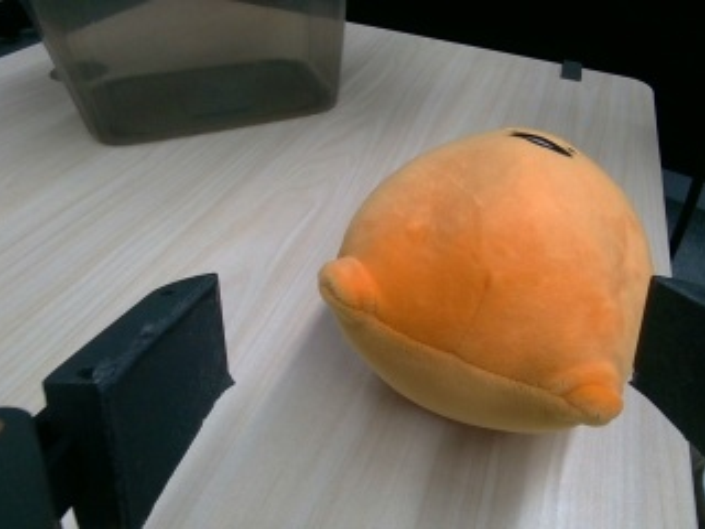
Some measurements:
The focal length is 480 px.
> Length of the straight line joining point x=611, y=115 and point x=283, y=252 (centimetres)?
Somewhere around 33.4 centimeters.
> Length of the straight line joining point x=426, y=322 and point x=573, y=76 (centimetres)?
Somewhere around 44.0 centimeters.
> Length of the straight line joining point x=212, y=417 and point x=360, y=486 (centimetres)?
Somewhere around 7.1 centimeters.
